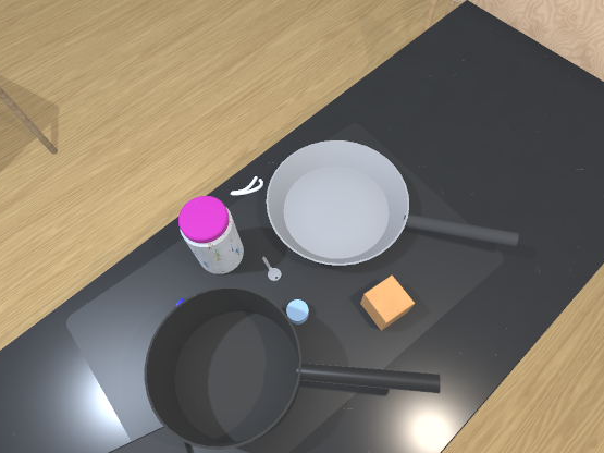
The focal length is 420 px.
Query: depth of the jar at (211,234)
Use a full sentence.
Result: The distance between the lens and the jar at (211,234) is 0.585 m.
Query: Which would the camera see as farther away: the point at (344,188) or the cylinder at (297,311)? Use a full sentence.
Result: Between the point at (344,188) and the cylinder at (297,311), the object deeper in the scene is the point at (344,188).
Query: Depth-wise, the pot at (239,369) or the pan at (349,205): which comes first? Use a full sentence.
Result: Out of the pot at (239,369) and the pan at (349,205), closest to the camera is the pot.
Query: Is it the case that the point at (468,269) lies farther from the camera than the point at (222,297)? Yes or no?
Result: yes
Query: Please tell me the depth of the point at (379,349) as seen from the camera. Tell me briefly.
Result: The point at (379,349) sits 0.649 m from the camera.
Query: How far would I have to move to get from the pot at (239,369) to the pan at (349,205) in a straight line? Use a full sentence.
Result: A string stretched from the pot at (239,369) to the pan at (349,205) would measure 0.333 m.
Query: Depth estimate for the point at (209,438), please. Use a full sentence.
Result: In this image, the depth of the point at (209,438) is roughly 0.580 m.
